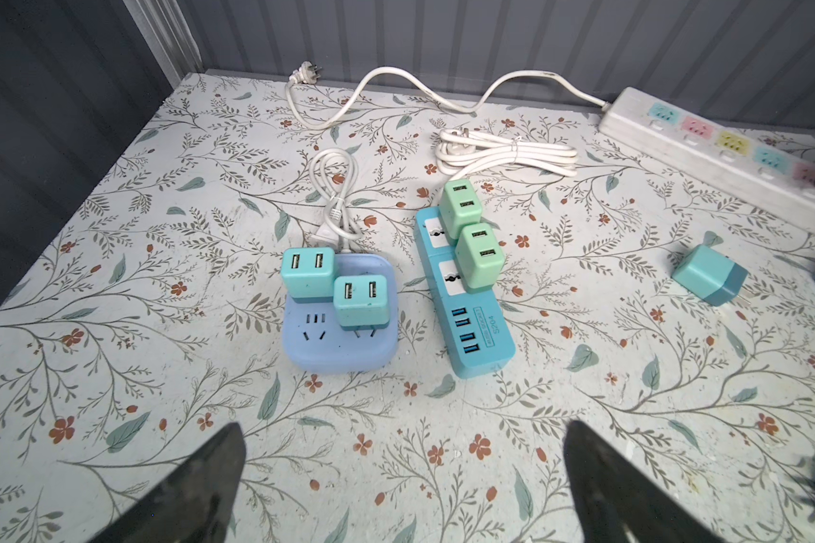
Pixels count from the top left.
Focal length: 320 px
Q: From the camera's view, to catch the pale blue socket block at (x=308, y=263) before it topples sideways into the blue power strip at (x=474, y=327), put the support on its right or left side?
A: right
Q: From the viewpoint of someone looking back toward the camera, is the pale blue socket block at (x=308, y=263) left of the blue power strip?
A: no
